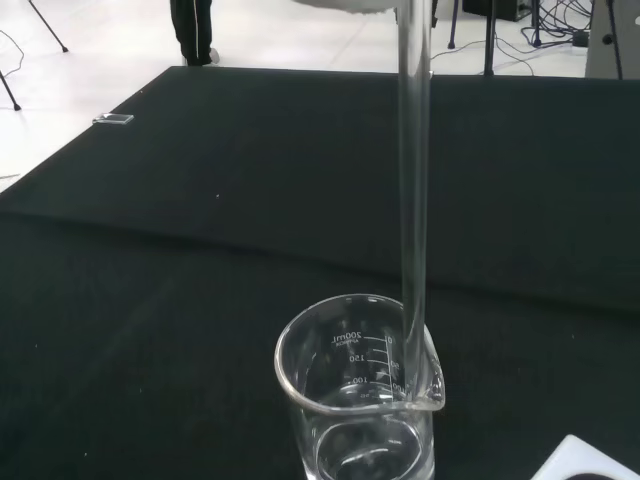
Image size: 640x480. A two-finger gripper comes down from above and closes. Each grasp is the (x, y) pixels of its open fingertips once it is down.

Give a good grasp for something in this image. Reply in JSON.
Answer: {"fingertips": [[261, 405], [458, 379]]}

